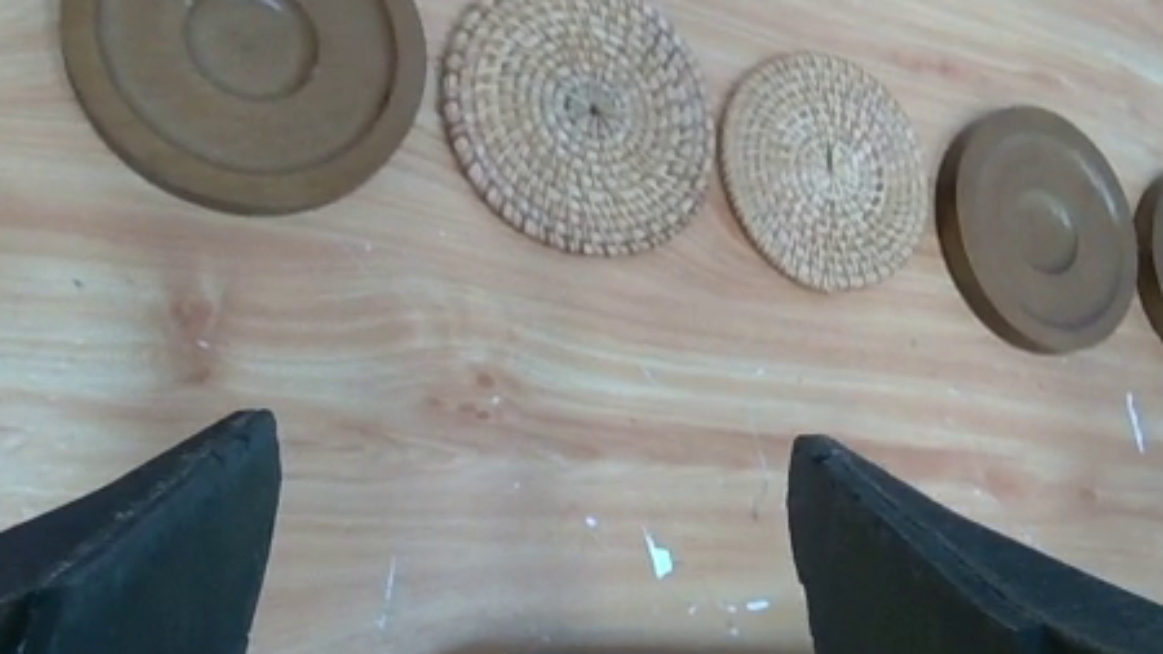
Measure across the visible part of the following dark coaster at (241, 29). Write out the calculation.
Actual size ~ 10.9 cm
Opposite edges: (63, 43), (425, 43)
Apparent size = 425 - 63 = 362 px
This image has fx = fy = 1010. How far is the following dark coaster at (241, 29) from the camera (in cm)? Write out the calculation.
Depth = focal length * actual size / apparent size = 1010 * 10.9 / 362 = 30.4 cm
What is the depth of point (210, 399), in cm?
29.1
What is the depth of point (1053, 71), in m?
0.472
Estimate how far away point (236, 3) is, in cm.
31.2
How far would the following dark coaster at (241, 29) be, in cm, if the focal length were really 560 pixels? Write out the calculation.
Depth = focal length * actual size / apparent size = 560 * 10.9 / 362 = 16.9 cm
